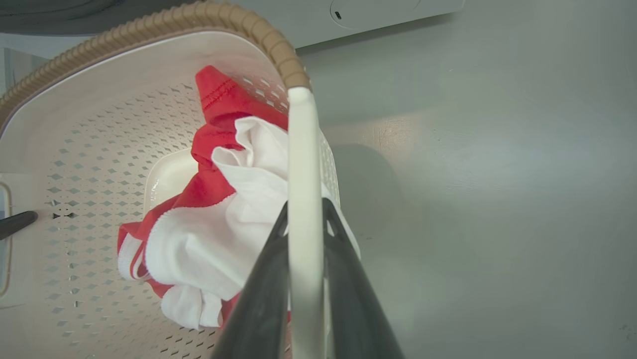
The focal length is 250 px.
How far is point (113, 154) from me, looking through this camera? 270 millimetres
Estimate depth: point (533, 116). 304 millimetres
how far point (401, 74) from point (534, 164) 193 millimetres
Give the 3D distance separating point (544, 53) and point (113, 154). 573 millimetres
